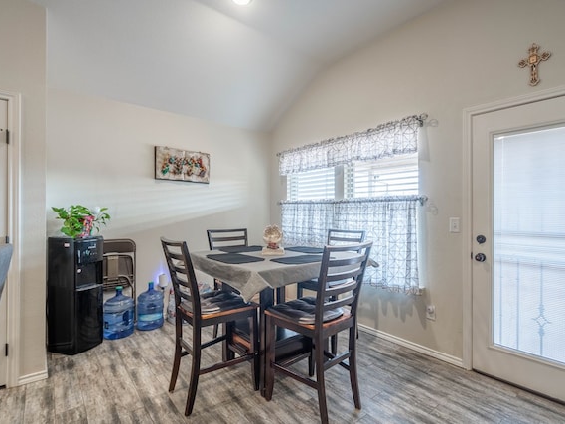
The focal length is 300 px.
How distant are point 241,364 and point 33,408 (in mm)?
1285

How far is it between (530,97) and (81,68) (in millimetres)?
3650

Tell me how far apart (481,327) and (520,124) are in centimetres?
148

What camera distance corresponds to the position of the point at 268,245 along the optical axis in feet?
8.20

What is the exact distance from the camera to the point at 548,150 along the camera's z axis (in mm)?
1875

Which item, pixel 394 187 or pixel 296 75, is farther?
pixel 296 75

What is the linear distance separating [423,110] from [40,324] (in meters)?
3.43

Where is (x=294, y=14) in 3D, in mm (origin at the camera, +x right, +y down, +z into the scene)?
(110, -1751, 2650)

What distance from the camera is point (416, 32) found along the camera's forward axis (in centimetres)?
259

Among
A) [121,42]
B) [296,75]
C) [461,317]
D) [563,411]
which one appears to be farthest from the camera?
[296,75]

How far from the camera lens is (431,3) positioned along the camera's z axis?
95.2 inches

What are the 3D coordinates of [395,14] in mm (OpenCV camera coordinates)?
(994, -1729, 2579)

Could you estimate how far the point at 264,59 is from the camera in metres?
3.23

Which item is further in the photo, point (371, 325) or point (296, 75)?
point (296, 75)

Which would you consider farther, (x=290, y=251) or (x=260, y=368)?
(x=290, y=251)

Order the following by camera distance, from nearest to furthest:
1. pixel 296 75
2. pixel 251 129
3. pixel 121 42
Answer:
pixel 121 42 < pixel 296 75 < pixel 251 129

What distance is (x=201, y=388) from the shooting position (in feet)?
6.71

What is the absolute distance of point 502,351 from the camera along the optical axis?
6.79 feet

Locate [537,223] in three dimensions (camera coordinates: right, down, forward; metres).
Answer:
(1.71, 0.08, 1.93)

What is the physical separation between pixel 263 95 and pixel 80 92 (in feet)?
6.21

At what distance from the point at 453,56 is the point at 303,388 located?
276cm

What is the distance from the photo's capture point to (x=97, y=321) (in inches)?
109

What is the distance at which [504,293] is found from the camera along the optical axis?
6.84 ft
